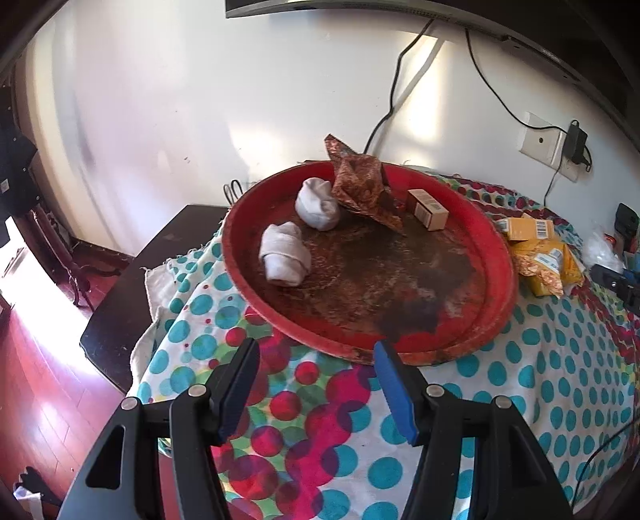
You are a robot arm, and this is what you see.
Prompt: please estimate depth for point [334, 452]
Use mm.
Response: 133

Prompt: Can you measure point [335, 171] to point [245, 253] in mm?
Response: 157

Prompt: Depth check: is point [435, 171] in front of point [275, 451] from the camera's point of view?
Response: nope

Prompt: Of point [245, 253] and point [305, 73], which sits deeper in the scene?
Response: point [305, 73]

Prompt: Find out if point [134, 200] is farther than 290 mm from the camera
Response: yep

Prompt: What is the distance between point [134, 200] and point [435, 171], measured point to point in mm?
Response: 951

